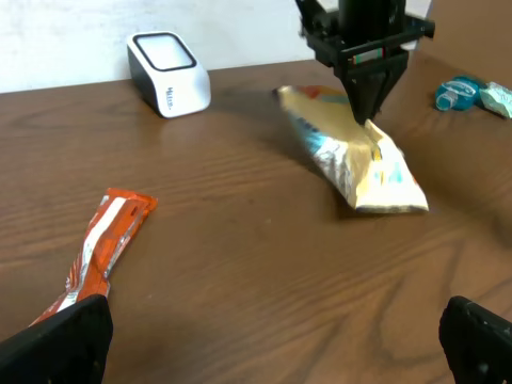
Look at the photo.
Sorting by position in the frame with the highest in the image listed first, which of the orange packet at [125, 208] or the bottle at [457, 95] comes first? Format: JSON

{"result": "the bottle"}

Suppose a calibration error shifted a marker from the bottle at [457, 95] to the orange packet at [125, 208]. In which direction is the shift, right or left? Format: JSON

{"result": "left"}

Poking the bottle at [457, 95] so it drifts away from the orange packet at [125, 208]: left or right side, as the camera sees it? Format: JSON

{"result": "left"}

